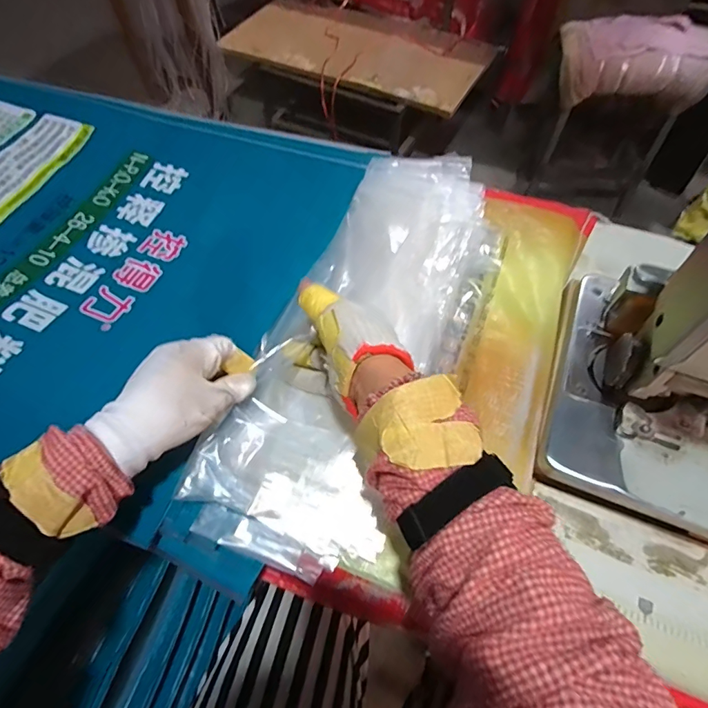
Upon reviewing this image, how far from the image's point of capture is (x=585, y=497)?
0.411m

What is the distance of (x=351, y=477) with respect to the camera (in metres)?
0.374

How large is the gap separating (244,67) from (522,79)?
1195 millimetres

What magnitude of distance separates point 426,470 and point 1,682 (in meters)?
0.422

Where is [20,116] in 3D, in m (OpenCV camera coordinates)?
(-0.480, -0.342, 0.627)

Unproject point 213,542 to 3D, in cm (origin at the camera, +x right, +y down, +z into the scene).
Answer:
(-11.3, 15.1, 35.0)

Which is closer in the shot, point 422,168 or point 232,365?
point 232,365

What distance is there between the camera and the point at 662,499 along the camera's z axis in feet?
1.174

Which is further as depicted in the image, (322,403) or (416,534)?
(322,403)

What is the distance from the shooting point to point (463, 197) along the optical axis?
1.725 feet

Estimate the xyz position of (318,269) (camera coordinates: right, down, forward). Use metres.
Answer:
(-0.038, -0.091, 0.472)

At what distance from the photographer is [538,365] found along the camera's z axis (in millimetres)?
444

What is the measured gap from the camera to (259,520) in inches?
13.84

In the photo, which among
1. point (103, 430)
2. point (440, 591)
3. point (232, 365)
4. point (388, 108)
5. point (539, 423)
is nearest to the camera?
point (440, 591)

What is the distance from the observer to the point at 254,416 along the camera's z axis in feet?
1.262

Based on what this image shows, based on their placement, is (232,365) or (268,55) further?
(268,55)

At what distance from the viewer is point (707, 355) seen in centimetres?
29.3

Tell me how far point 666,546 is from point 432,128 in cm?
192.3

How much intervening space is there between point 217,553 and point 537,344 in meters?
0.363

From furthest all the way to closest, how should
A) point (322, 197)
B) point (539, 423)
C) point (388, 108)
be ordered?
1. point (388, 108)
2. point (322, 197)
3. point (539, 423)

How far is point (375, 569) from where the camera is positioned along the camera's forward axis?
0.357 meters

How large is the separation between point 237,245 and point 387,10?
190.6 centimetres

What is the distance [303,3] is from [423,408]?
7.651ft
